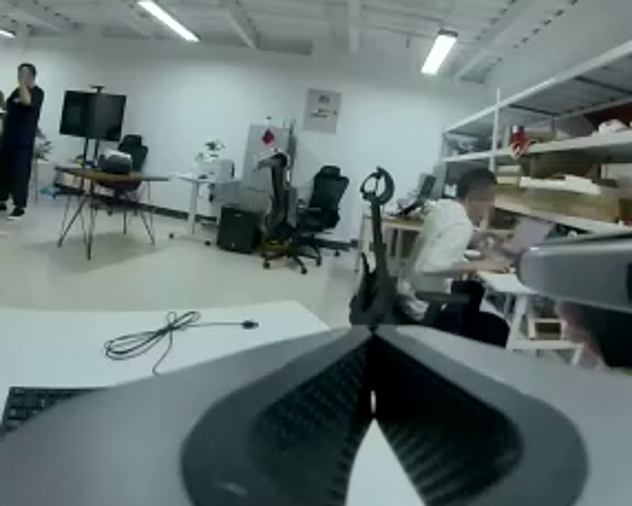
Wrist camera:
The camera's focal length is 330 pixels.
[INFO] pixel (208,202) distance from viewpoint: 15 feet.
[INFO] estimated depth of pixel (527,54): 9 feet.
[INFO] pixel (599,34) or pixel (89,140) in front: Pixel (599,34).
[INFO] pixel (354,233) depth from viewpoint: 14 feet.
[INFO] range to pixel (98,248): 10 feet.
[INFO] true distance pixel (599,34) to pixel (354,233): 11 feet.
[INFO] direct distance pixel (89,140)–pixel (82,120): 1 foot.
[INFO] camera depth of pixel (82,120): 14 feet.
